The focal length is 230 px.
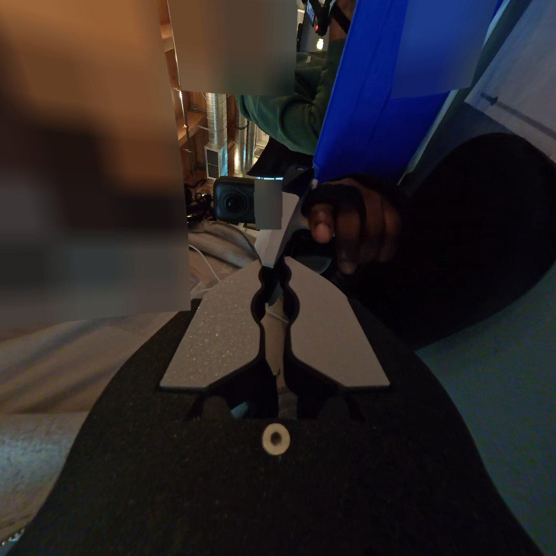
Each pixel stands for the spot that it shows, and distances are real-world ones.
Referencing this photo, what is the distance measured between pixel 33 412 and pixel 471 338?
0.989ft

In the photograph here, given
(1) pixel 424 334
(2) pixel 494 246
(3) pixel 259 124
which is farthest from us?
(3) pixel 259 124

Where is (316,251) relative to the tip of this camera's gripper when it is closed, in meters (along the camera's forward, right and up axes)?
(0.054, 0.034, 0.012)

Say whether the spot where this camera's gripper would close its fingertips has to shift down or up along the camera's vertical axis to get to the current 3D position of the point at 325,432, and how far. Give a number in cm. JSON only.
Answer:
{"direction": "down", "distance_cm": 4.4}

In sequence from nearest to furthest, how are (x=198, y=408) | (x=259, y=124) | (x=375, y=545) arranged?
(x=375, y=545) < (x=198, y=408) < (x=259, y=124)

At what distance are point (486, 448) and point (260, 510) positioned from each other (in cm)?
12.8

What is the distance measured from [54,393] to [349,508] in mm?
239

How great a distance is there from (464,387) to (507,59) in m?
0.22

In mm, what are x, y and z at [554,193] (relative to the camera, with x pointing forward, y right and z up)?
(105, 125, 38)

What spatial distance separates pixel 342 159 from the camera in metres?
0.26

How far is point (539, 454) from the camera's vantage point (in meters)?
0.09

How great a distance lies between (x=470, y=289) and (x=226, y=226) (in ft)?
0.97

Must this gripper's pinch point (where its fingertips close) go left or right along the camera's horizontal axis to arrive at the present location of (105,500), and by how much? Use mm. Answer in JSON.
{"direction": "left", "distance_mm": 29}

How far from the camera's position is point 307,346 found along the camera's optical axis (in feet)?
0.24

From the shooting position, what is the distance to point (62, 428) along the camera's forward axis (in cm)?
15.8

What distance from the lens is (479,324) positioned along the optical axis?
13.0cm

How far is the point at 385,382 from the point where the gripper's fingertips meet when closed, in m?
0.09

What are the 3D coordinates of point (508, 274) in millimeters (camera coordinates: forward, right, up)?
(110, 109, 1)

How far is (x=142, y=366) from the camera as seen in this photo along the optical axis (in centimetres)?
6.8

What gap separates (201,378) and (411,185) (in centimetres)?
28.2

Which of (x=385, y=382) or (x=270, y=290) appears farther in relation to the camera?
(x=270, y=290)

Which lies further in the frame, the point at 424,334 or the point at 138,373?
the point at 424,334

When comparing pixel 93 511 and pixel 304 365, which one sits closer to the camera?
pixel 93 511

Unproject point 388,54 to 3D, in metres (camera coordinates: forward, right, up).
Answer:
(0.193, 0.091, 0.185)

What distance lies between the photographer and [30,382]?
181mm

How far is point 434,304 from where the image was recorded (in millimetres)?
147

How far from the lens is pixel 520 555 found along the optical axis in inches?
1.53
